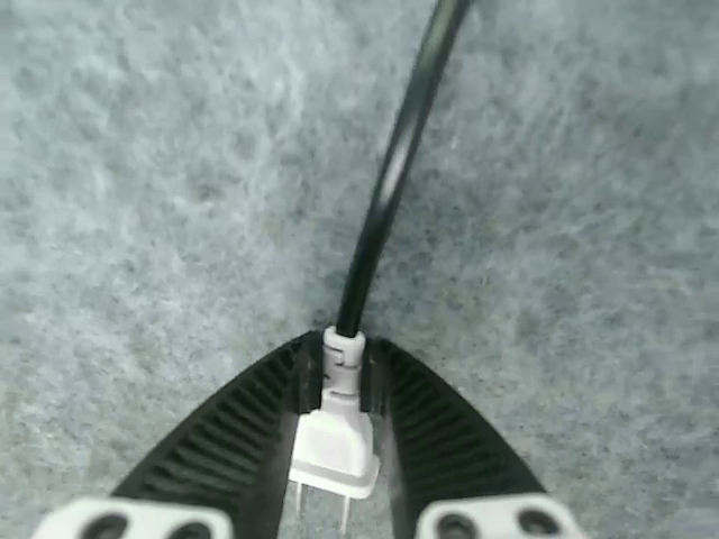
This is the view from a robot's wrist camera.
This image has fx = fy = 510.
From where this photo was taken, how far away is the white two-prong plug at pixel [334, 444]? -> 0.128m
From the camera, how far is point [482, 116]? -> 0.107m
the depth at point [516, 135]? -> 0.108m
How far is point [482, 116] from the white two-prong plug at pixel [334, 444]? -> 0.085m
